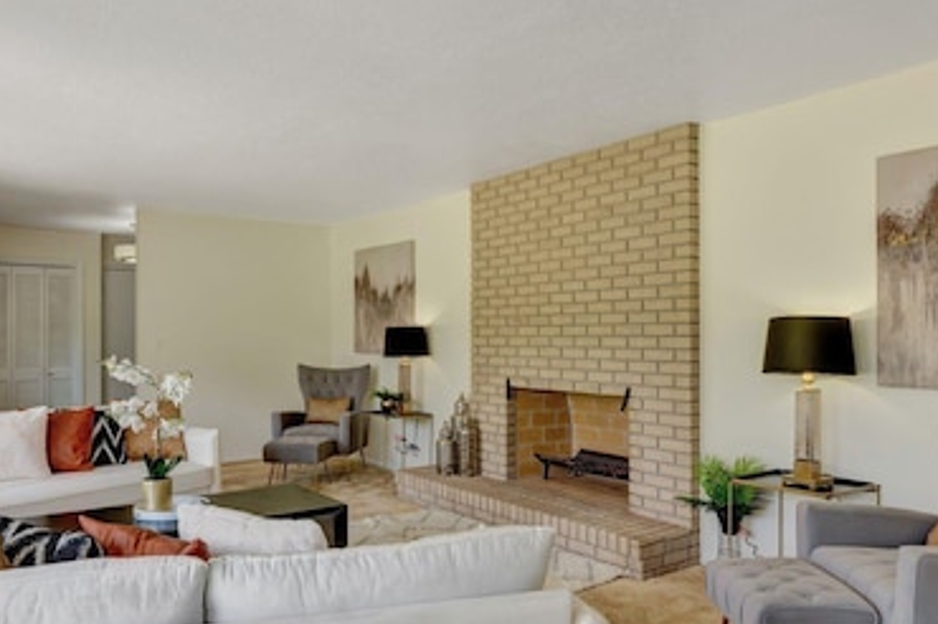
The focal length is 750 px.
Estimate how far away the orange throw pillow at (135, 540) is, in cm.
198.0
